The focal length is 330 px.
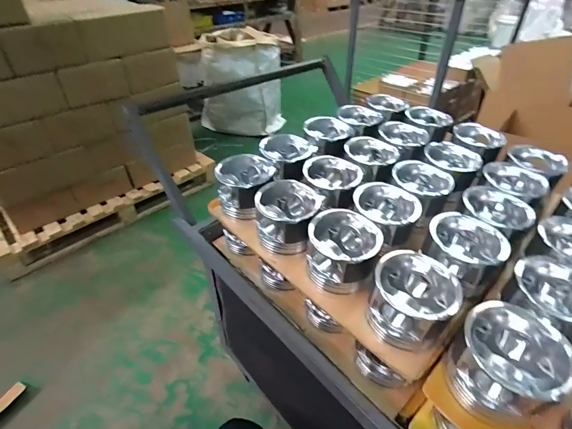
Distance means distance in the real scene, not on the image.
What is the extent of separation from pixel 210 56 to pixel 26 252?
5.182ft

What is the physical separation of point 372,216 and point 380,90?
203.9 centimetres

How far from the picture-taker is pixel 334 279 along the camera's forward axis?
52.2 centimetres

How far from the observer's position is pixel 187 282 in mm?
1544

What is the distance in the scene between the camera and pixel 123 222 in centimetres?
189.0

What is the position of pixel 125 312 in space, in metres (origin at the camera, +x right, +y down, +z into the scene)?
(-0.718, 0.441, 1.498)

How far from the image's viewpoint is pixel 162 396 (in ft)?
3.73

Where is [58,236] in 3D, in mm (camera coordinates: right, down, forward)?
(-1176, 116, 1728)

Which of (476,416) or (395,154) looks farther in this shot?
(395,154)

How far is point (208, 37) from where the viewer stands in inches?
94.87

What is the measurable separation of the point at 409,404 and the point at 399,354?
10.4 cm

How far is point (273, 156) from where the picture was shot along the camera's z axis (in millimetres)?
717

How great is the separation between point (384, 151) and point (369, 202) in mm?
170

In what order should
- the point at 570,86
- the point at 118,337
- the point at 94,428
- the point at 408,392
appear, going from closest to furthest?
the point at 408,392 < the point at 94,428 < the point at 118,337 < the point at 570,86

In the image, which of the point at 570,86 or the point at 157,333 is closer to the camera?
the point at 157,333

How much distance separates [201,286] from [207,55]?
1582 mm

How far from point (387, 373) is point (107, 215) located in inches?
70.02

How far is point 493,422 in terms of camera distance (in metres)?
0.41

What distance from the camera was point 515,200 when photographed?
2.038 ft

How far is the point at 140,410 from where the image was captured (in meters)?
1.10

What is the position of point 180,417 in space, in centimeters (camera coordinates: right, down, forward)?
(-35.6, 68.6, 113.0)

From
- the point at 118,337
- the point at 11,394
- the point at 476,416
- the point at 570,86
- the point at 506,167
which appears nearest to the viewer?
the point at 476,416
